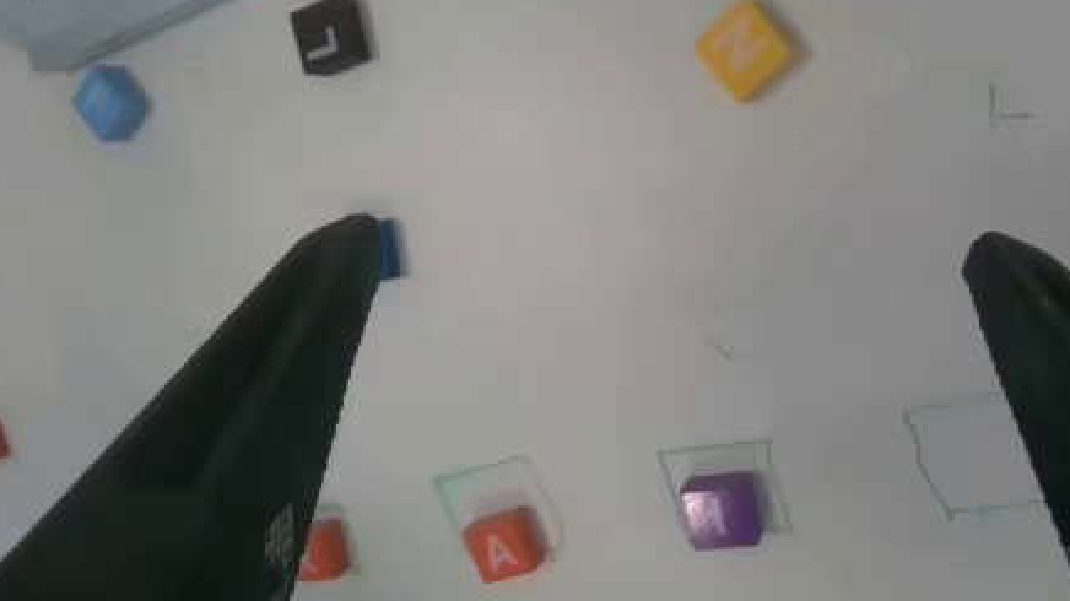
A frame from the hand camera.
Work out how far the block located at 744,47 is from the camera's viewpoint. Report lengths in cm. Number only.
31.2

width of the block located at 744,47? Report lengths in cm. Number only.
2.9

